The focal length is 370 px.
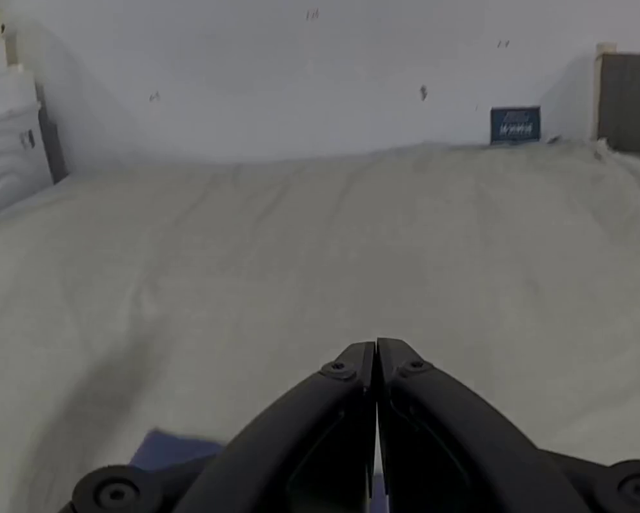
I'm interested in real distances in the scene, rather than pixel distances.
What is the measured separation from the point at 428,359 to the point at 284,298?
21.0 centimetres

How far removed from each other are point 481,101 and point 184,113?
1060mm

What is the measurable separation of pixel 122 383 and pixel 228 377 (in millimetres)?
132

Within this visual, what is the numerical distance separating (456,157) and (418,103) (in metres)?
0.277

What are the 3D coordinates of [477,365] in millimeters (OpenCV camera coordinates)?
(152, 115, 340)

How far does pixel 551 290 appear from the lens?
1.312 feet

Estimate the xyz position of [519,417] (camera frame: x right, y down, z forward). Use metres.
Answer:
(0.166, 0.151, 0.277)

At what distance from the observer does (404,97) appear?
1.076 meters

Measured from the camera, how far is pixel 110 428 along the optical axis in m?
0.328

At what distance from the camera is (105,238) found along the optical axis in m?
0.727

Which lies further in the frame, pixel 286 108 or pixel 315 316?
pixel 286 108

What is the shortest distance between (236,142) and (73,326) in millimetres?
942

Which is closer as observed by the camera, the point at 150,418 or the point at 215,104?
the point at 150,418

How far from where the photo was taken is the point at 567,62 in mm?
896

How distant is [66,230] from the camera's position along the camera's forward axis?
79.0 cm

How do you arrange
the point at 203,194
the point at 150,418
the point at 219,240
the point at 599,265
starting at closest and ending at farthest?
the point at 150,418 → the point at 599,265 → the point at 219,240 → the point at 203,194

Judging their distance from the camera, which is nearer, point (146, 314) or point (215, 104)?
point (146, 314)

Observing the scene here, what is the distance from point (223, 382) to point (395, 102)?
39.73 inches

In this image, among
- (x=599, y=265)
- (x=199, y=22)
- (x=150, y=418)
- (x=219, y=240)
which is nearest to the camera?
(x=150, y=418)

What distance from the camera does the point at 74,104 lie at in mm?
1320

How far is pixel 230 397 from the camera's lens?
1.182 ft

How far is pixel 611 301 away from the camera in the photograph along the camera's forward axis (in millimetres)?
350

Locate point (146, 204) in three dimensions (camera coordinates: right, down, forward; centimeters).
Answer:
(-45.4, -11.6, 89.3)
